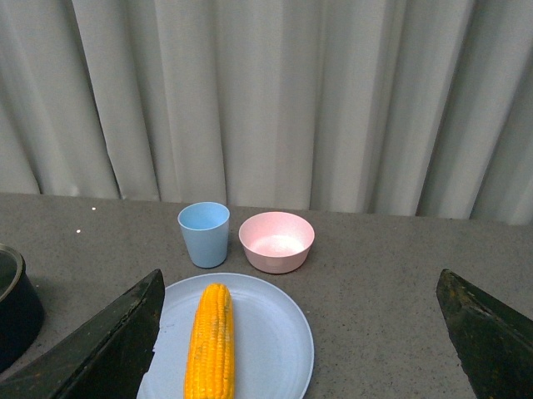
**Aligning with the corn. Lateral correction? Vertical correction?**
I'd say 61 millimeters to the left and 219 millimeters down.

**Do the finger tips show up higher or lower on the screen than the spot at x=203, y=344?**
In the 2D image, the finger tips appear higher than the spot at x=203, y=344.

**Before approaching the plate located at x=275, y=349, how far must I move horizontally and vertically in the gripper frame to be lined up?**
To line the gripper up with the plate located at x=275, y=349 in its own frame, it should move 1 millimeter to the right and 270 millimeters down.

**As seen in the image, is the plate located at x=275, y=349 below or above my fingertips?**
The plate located at x=275, y=349 appears below the fingertips in the image.

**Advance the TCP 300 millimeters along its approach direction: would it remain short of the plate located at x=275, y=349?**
no

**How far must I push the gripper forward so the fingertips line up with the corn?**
109 millimeters from the fingertips.

